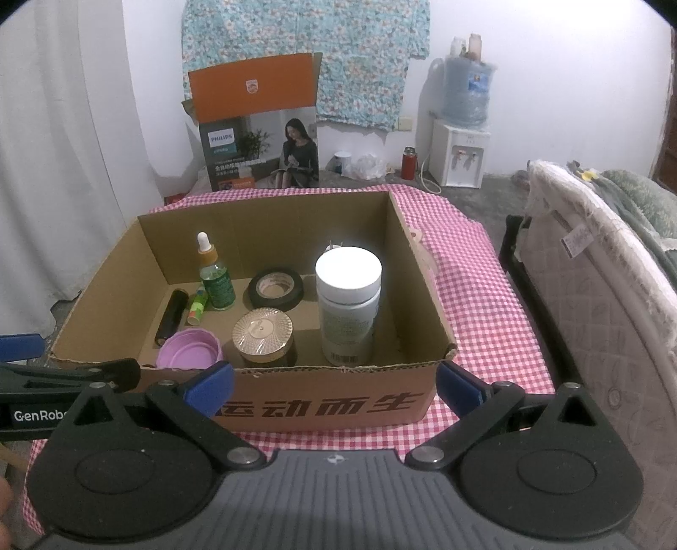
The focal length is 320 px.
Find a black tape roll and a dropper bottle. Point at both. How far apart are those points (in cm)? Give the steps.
Black tape roll: pixel (278, 287), depth ≈ 37.6 cm
Dropper bottle: pixel (215, 276), depth ≈ 32.5 cm
Offset across the image ≈ 6.3 cm
Depth offset = 37.6 - 32.5 = 5.1 cm
Distance = sqrt(offset across the image^2 + depth offset^2) = sqrt(6.3^2 + 5.1^2) = 8.1 cm
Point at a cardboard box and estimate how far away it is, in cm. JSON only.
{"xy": [114, 320], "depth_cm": 26.4}
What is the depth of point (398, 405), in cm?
21.7
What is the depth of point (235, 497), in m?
0.043
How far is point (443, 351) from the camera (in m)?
0.187
